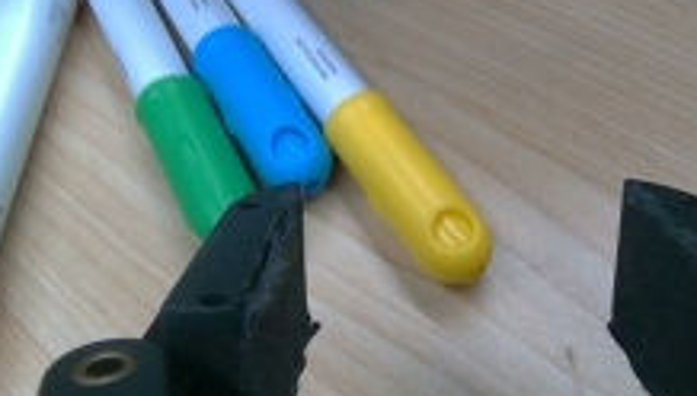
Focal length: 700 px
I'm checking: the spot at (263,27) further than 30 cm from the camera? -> Nope
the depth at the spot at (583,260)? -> 14.7 cm
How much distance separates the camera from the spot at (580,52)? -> 17.5 cm
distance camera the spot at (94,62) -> 19.0 cm
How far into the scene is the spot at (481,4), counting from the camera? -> 18.7 cm
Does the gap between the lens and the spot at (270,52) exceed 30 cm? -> Nope
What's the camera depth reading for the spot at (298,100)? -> 16.0 cm
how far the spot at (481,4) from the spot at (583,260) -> 7.9 cm
